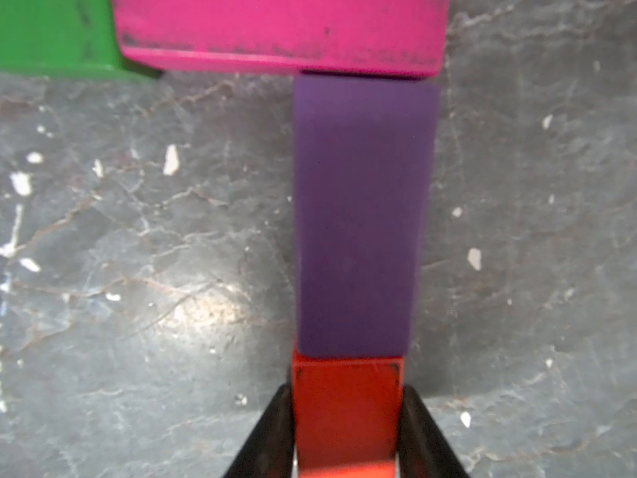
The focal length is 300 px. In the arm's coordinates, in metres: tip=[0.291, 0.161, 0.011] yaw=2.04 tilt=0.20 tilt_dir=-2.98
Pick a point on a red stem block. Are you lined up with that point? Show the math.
Red stem block: at (345, 419)
Going straight down, the gripper lands at: (352, 398)
Gap right in the image ≈ -0.002 m
Gap up in the image ≈ 0.007 m, ignoring height (the point only appears below the landing spot because of the viewpoint)
Image right, in the arm's axes = (cos(yaw), sin(yaw)) = (cos(2.04), sin(2.04)) = (-0.452, 0.892)
Image up, in the arm's axes = (-sin(yaw), cos(yaw)) = (-0.892, -0.452)
Move = gap right × image right + gap up × image up = -0.002 × (-0.452, 0.892) + 0.007 × (-0.892, -0.452) = (-0.005, -0.005) m
Goal = tip + move = (0.291, 0.161) + (-0.005, -0.005) = (0.286, 0.156) m
Distance to move = √((-0.005)² + (-0.005)²) = 0.007 m
Lined up (within 0.02 m)? 0.007 < 0.02, so yes
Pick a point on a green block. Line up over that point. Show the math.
Green block: at (27, 11)
Going straight down, the gripper lands at: (352, 398)
Gap right in the image ≈ -0.057 m
Gap up in the image ≈ 0.093 m
Image right, in the arm's axes = (cos(yaw), sin(yaw)) = (cos(2.04), sin(2.04)) = (-0.452, 0.892)
Image up, in the arm's axes = (-sin(yaw), cos(yaw)) = (-0.892, -0.452)
Move = gap right × image right + gap up × image up = -0.057 × (-0.452, 0.892) + 0.093 × (-0.892, -0.452) = (-0.057, -0.093) m
Goal = tip + move = (0.291, 0.161) + (-0.057, -0.093) = (0.234, 0.068) m
Distance to move = √((-0.057)² + (-0.093)²) = 0.109 m
Already lined up (within 0.02 m)? 0.109 ≥ 0.02, so no
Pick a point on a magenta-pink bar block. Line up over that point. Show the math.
Magenta-pink bar block: at (280, 6)
Going straight down, the gripper lands at: (352, 398)
Gap right in the image ≈ -0.015 m
Gap up in the image ≈ 0.095 m
Image right, in the arm's axes = (cos(yaw), sin(yaw)) = (cos(2.04), sin(2.04)) = (-0.452, 0.892)
Image up, in the arm's axes = (-sin(yaw), cos(yaw)) = (-0.892, -0.452)
Move = gap right × image right + gap up × image up = -0.015 × (-0.452, 0.892) + 0.095 × (-0.892, -0.452) = (-0.078, -0.056) m
Goal = tip + move = (0.291, 0.161) + (-0.078, -0.056) = (0.213, 0.105) m
Distance to move = √((-0.078)² + (-0.056)²) = 0.096 m
Already lined up (within 0.02 m)? 0.096 ≥ 0.02, so no
